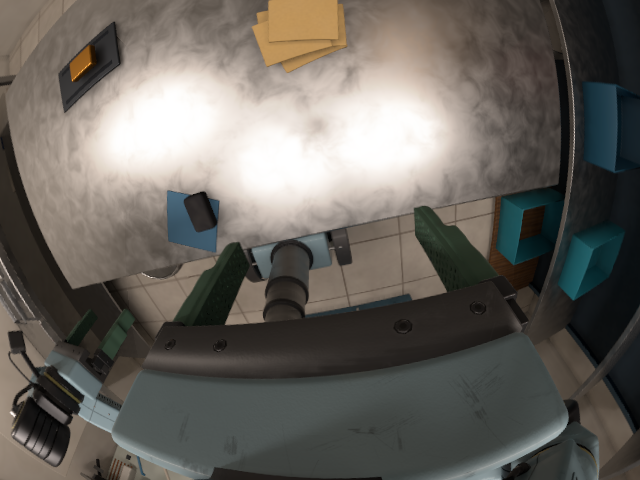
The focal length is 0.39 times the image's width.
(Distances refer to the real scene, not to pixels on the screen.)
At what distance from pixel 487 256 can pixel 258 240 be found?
1.764m

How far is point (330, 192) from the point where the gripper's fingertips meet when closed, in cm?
34.3

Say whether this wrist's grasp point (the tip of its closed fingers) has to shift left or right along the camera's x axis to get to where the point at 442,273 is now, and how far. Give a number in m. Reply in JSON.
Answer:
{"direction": "right", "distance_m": 0.053}

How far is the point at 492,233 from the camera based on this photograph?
143.4 centimetres

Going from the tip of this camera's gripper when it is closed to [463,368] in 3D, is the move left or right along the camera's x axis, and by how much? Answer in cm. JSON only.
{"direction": "right", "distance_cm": 2.6}

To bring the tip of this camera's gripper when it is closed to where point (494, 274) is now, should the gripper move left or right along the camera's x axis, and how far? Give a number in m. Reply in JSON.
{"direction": "right", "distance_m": 0.061}

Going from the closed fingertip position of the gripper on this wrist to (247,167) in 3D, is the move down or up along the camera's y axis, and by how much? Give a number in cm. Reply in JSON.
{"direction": "up", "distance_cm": 14.0}

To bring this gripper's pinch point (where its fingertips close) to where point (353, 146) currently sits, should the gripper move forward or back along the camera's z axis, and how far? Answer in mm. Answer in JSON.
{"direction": "forward", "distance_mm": 288}

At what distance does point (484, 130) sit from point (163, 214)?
2.429ft

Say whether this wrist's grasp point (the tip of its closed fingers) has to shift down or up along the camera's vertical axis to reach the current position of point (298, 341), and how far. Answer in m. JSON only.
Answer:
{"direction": "down", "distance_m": 0.027}

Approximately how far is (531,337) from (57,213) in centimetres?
244.7

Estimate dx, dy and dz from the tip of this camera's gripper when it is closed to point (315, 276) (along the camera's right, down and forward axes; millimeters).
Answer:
(-34, 241, 1464)

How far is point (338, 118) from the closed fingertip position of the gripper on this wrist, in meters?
0.345

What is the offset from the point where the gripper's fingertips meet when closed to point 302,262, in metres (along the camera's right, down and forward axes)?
(-0.074, 0.091, 0.832)

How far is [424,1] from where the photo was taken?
29.2cm

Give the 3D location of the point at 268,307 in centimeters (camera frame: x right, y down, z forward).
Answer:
(-16.6, 21.7, 76.8)

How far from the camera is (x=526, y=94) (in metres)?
0.364

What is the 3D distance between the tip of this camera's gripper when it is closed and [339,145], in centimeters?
33.8

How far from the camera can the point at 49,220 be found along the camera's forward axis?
476 mm

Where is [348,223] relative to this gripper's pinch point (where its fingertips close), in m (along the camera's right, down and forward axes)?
(0.055, -0.033, 0.362)
